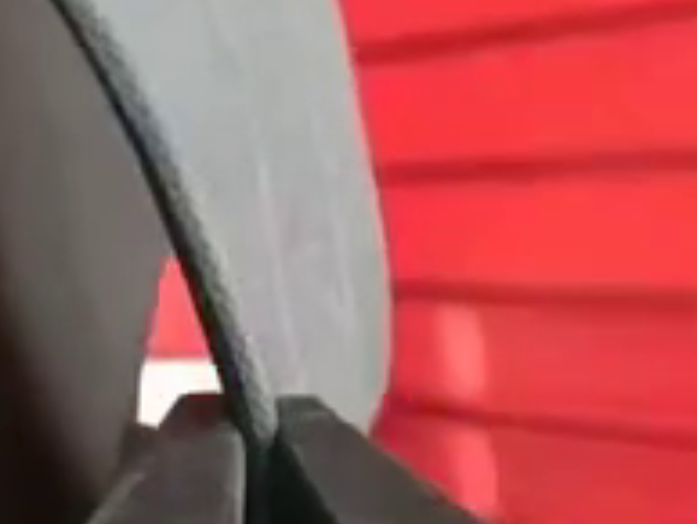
Q: Which is further off, the point at (474, 106) or the point at (250, 34)?
A: the point at (474, 106)
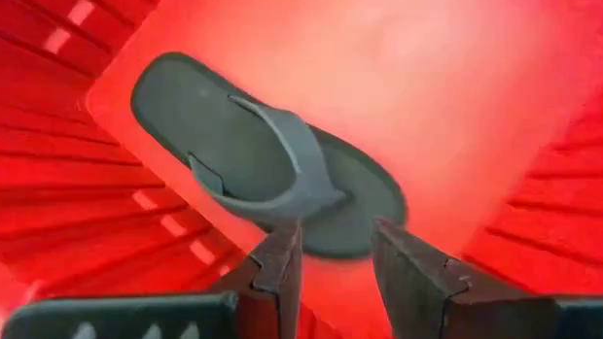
Q: Which is further off, the point at (14, 115) or the point at (27, 90)?
A: the point at (27, 90)
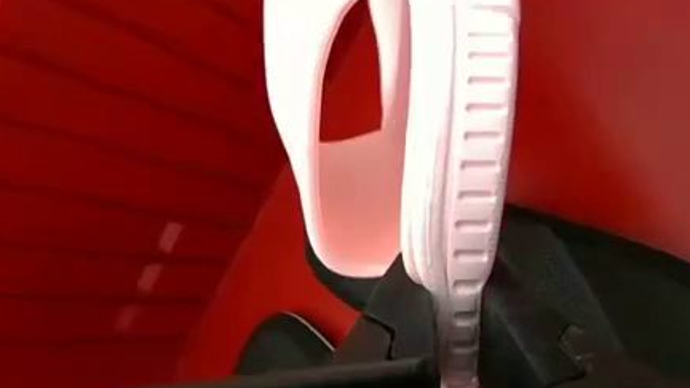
Q: Which is further off, the point at (347, 189) or the point at (609, 281)?
A: the point at (609, 281)
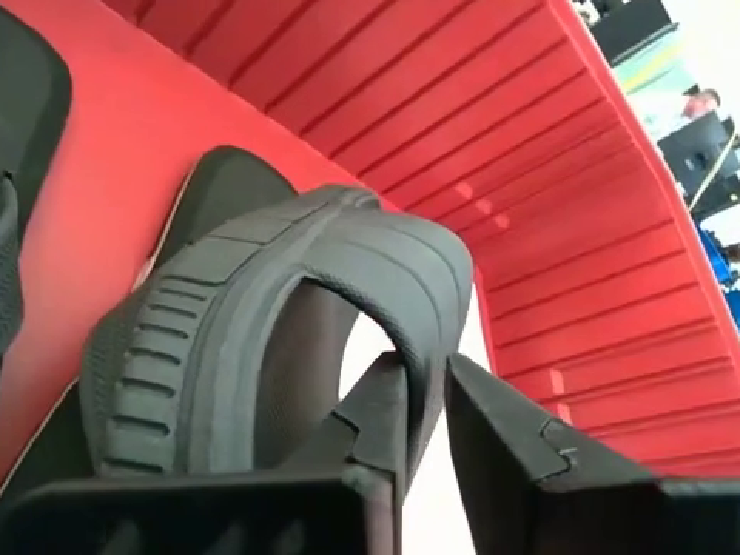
Q: Which is further off, the point at (184, 176) or the point at (42, 389)?
A: the point at (184, 176)
